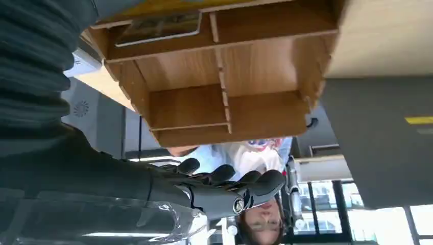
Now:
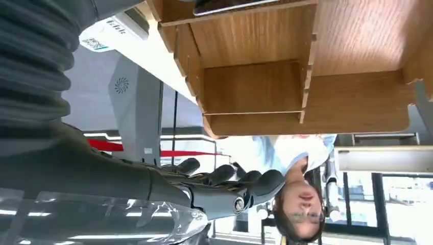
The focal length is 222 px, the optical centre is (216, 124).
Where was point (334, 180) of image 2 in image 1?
[296, 190]
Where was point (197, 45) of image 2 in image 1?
[142, 74]
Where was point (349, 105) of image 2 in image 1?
[265, 117]
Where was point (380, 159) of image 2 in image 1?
[336, 167]
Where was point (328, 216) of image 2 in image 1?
[294, 226]
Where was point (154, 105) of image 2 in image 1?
[117, 128]
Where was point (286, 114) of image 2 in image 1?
[216, 127]
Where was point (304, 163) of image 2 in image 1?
hidden
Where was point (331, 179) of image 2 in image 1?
[294, 189]
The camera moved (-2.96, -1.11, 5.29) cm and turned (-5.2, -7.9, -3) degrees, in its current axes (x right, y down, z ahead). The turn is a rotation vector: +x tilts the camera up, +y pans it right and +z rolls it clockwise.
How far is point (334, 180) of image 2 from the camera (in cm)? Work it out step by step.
In image 1: (296, 190)
Lens distortion: small
Corrected for the turn = (296, 190) rotated by (5.2, 7.9, 3) degrees = (327, 177)
Parallax in x = 327 − 334 = -7 px, too small to triangulate
Estimated depth ≈ 177.4 cm
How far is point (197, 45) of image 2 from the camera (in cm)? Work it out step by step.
In image 1: (142, 74)
Lens distortion: small
Corrected for the turn = (142, 74) rotated by (5.2, 7.9, 3) degrees = (176, 51)
Parallax in x = 176 − 197 = -21 px
Pixels from centre = 176 − 216 = -40 px
Depth = (focal length × move right − pixels from centre × move ahead) / parallax = (222 × (-2.96) − (-40) × 5.29) / (-21) = (-657.12 − (-211.6)) / (-21) = -445.52 / (-21) = 21.2 cm
